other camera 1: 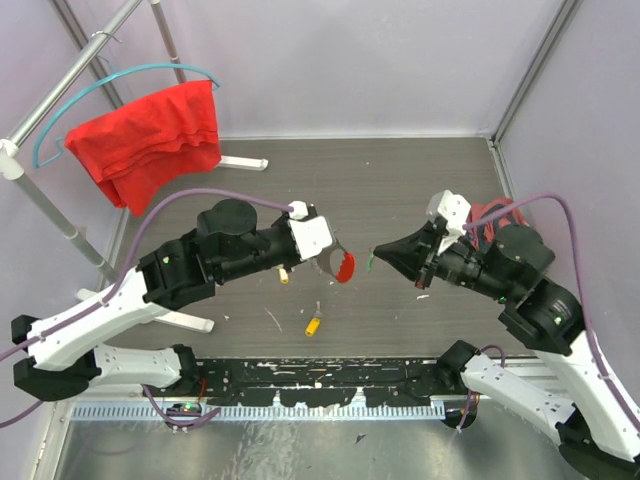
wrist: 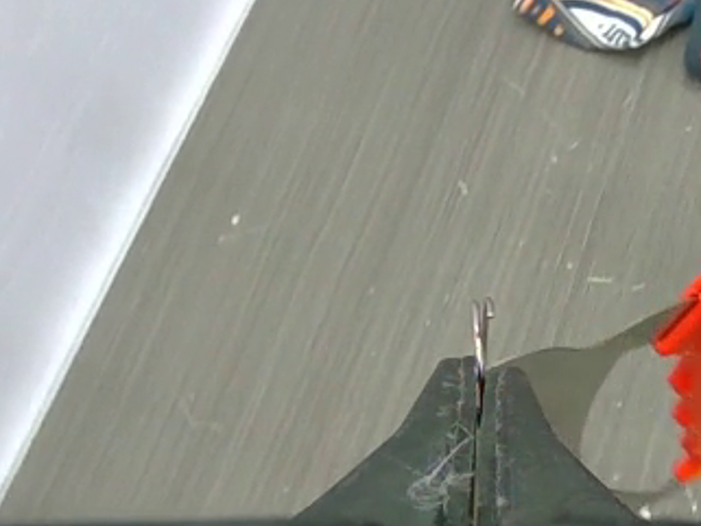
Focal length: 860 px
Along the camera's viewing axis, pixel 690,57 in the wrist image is 563 millimeters out.
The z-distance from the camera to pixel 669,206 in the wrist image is 542 millimeters.
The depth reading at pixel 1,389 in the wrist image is 758 millimeters.
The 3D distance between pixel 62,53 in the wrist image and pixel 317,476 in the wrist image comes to 412 millimeters.
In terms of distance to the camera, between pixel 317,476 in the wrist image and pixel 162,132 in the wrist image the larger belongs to pixel 162,132 in the wrist image.
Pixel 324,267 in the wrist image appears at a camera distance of 673 millimeters.
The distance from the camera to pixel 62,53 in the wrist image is 749 millimeters.
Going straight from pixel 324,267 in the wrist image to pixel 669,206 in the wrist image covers 266 millimeters.
